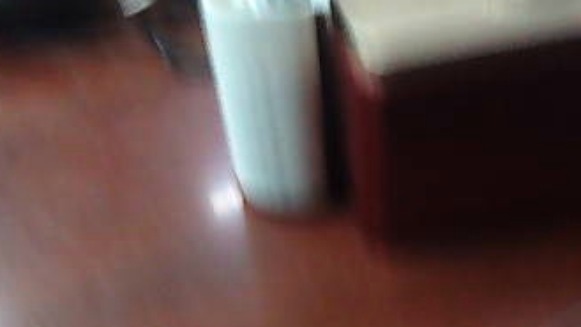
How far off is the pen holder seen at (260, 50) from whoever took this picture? roughly 12.1 inches
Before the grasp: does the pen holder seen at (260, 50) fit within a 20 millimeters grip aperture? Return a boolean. false
